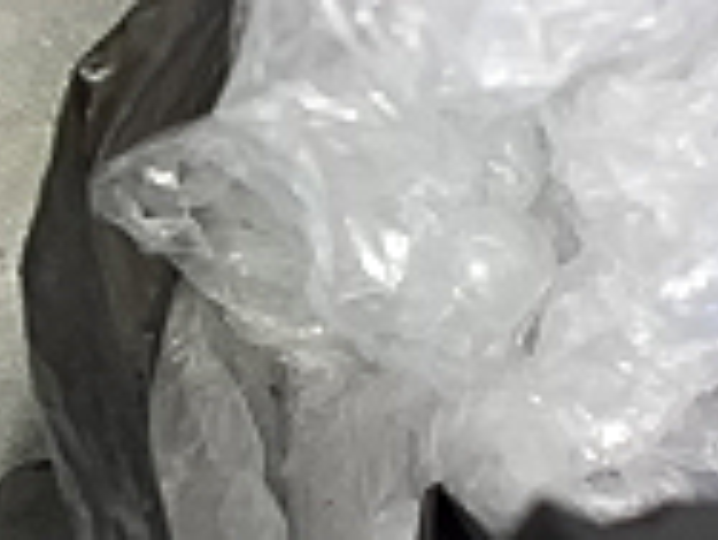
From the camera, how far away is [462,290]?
0.396 feet

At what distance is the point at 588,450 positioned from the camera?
12.0 centimetres

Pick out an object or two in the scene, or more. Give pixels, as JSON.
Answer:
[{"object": "bag", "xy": [106, 290]}]

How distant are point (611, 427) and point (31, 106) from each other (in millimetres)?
315

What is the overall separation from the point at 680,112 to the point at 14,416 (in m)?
0.37

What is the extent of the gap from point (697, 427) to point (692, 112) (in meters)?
0.08

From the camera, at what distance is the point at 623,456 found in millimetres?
120

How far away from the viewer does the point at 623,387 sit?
4.72 inches

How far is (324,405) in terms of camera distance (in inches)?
7.20

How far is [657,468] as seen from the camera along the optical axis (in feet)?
0.43

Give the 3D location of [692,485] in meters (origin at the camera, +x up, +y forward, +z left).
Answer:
(-0.055, 0.131, -0.085)

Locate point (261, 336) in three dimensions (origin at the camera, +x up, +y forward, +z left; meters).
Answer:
(-0.022, 0.173, 0.032)

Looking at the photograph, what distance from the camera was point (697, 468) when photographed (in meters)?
0.13

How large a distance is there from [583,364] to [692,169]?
5.3 cm

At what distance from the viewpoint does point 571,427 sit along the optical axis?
12.1 cm
